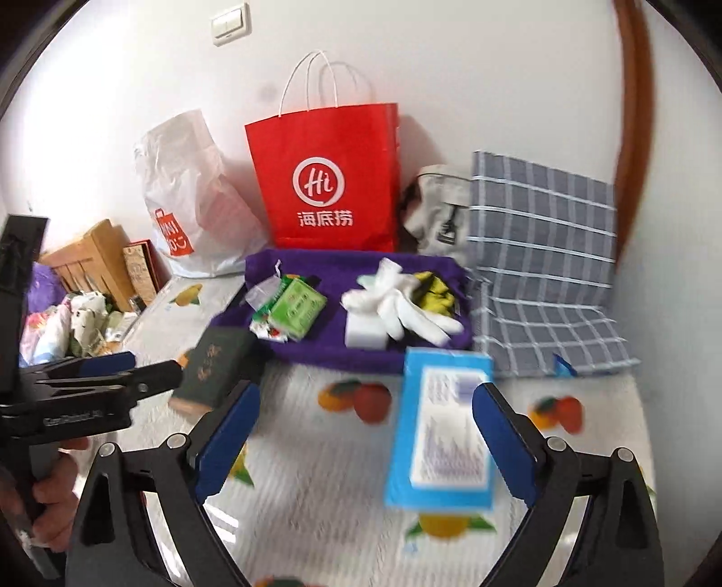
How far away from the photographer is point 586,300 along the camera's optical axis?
13.82 inches

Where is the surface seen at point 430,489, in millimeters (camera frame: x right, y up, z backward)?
(50, -142, -180)

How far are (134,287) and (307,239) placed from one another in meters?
0.789

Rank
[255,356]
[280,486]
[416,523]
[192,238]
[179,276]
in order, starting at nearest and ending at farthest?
1. [416,523]
2. [280,486]
3. [255,356]
4. [192,238]
5. [179,276]

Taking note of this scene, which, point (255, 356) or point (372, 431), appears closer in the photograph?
point (372, 431)

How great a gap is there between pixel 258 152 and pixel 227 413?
431 mm

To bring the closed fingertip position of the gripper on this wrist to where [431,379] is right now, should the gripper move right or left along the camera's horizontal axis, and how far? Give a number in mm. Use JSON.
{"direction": "right", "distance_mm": 60}

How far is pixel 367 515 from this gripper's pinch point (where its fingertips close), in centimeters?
18.0

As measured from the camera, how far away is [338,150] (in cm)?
36.1

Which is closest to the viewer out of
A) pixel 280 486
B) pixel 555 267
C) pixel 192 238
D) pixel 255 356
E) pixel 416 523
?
pixel 416 523

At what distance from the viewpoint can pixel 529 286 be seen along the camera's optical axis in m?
0.362

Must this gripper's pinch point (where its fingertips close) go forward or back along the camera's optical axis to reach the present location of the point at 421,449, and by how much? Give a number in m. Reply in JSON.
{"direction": "forward", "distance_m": 0.076}

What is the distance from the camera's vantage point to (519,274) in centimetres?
35.7

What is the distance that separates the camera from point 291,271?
477 millimetres

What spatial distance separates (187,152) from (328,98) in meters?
0.266

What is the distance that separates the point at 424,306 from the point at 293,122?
33.1 centimetres

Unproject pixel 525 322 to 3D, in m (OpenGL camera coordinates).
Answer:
(0.221, -0.021, -0.343)

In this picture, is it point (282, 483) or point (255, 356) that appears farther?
point (255, 356)

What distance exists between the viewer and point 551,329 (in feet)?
1.076

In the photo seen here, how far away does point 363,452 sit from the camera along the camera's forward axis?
0.855ft

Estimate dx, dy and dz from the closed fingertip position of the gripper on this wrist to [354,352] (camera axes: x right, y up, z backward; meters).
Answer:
(-0.015, -0.014, -0.180)

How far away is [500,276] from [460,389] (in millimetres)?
200

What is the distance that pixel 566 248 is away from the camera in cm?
33.4

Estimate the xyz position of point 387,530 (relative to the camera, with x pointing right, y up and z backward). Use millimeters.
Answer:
(19, -207, -196)

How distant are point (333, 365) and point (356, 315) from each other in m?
0.069

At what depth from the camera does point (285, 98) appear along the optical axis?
40.3 centimetres
